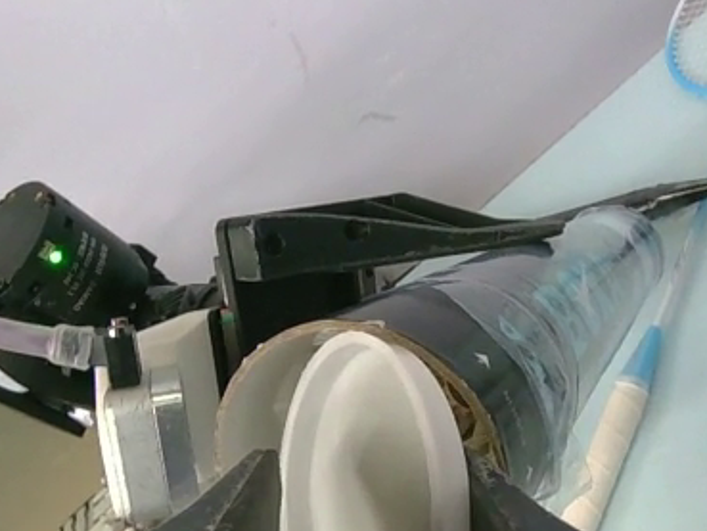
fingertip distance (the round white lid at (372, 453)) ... 0.3 centimetres
